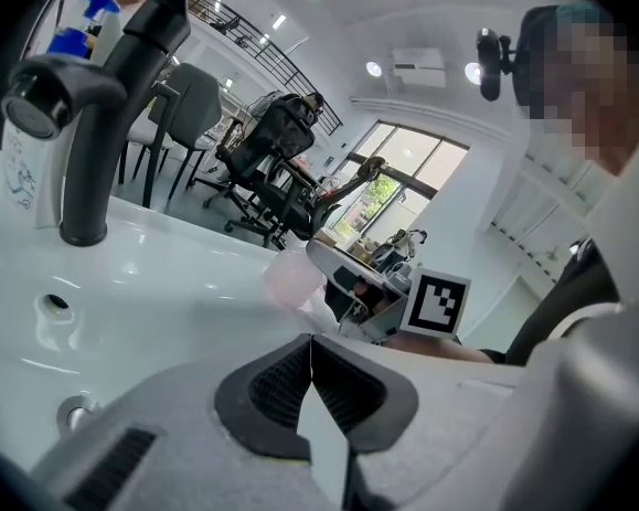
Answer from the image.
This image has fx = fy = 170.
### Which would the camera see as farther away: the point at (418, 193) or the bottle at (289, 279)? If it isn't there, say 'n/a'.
It would be the point at (418, 193).

